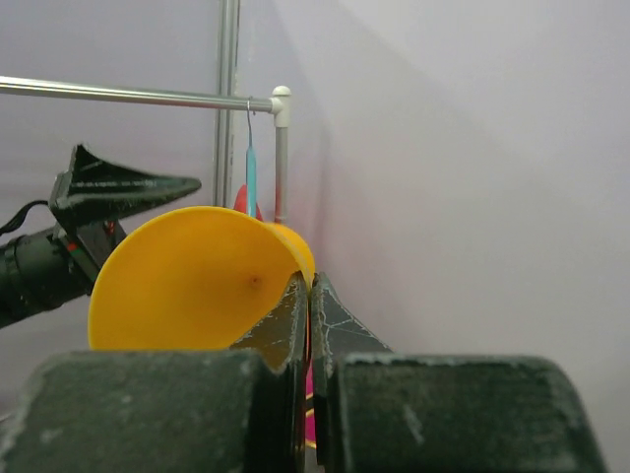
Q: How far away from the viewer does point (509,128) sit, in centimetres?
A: 50.3 cm
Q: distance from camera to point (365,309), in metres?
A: 0.705 m
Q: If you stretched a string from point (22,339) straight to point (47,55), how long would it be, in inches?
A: 19.7 in
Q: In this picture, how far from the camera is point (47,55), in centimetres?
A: 63.7 cm
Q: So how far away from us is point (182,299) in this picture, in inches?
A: 6.7 in
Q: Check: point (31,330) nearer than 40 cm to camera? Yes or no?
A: no
